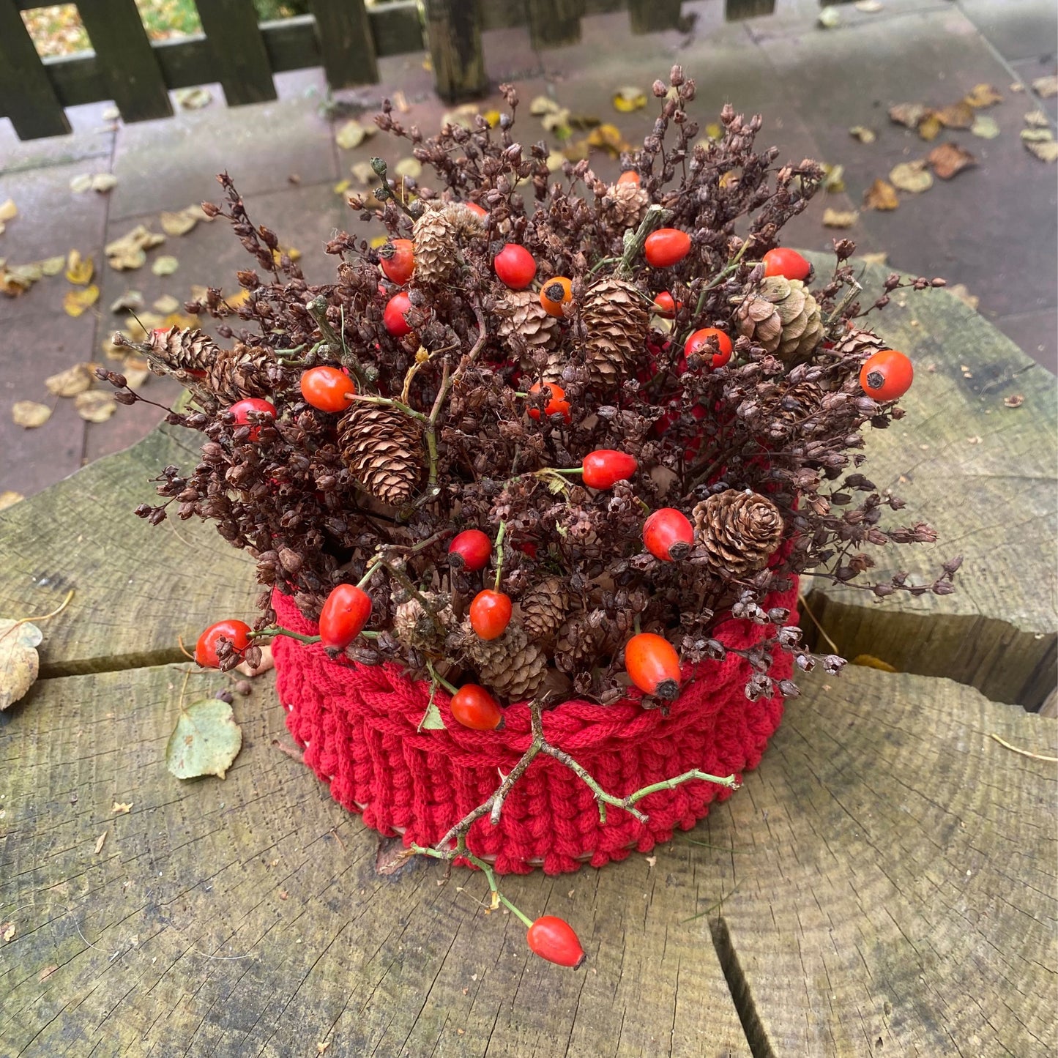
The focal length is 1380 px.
the green leaf seen at (203,741) vs the berry on stem seen at (653,665) farther	the green leaf
the green leaf seen at (203,741) breadth	27 millimetres
depth to the small pine cone seen at (613,330)	450 millimetres
width of the berry on stem seen at (653,665)	16 millimetres
real-world larger the small pine cone seen at (613,330)/the red crochet basket seen at (548,796)	the red crochet basket
the berry on stem seen at (653,665) overall length	22 millimetres
